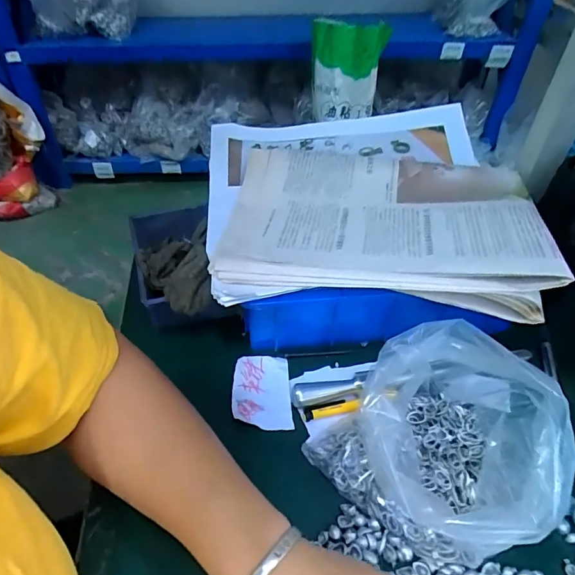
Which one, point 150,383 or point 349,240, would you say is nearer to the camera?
point 150,383

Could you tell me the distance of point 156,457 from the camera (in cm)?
25.7

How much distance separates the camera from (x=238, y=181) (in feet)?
1.54

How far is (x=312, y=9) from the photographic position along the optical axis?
189.9 cm

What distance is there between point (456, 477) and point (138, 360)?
9.81 inches

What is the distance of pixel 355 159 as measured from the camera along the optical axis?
18.66 inches

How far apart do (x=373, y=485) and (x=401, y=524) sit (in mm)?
32

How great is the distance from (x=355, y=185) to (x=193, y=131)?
5.533 feet

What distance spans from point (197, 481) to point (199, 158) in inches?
74.01

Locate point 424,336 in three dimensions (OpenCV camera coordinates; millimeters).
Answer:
(110, 39, 352)

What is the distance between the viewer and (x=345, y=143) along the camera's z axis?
49.6cm

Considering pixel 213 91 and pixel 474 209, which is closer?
pixel 474 209

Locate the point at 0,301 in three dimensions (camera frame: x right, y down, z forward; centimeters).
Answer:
(-13.5, 0.7, 20.0)

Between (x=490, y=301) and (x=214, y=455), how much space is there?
241 millimetres

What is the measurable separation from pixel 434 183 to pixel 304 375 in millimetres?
237

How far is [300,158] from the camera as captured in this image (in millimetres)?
482

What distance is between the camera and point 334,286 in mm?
359

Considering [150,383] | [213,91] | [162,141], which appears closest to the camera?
[150,383]

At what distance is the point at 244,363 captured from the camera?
16.26 inches

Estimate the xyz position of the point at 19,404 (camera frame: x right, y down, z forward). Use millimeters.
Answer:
(-139, 61, 218)

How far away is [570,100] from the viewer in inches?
15.43

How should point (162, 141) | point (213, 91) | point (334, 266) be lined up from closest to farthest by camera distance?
point (334, 266), point (213, 91), point (162, 141)

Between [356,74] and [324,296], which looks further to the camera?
[356,74]
